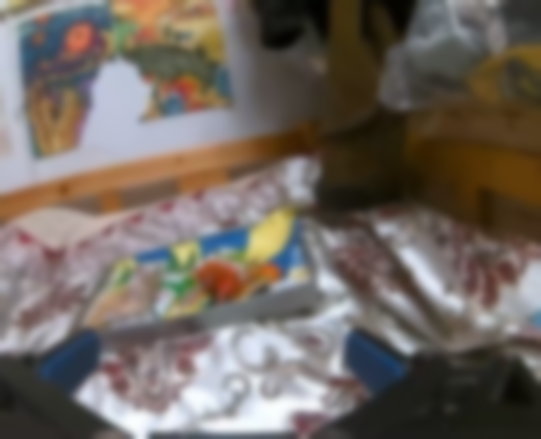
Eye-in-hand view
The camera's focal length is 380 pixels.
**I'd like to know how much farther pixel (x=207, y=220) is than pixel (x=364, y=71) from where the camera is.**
Around 0.273m

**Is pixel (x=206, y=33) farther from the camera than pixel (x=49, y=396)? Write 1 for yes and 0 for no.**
1

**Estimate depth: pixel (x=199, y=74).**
Around 0.894m

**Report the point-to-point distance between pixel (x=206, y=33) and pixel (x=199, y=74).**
Around 0.112m

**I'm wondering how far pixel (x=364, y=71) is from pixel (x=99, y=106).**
Around 0.653m

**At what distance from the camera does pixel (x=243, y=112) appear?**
Around 0.945m

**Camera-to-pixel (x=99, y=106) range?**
Around 0.845m

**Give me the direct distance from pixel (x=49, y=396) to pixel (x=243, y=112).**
Around 0.937m

